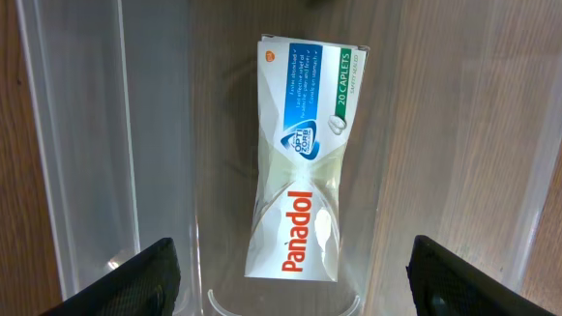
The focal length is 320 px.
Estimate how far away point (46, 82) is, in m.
0.174
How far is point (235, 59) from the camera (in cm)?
17.1
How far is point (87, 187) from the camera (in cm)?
19.0
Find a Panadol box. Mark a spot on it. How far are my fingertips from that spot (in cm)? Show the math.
Where the fingertips would meet: pixel (294, 253), depth ≈ 9.5 cm
Panadol box: pixel (301, 161), depth ≈ 14.5 cm
Ahead = object depth − fingertip depth = 14.5 − 9.5 = 5.0 cm
Right of the fingertips ≈ 0.3 cm
Down from the fingertips ≈ -2.5 cm
Distance = √(ahead² + right² + down²) = √(5.0² + 0.3² + (-2.5)²) = 5.6 cm
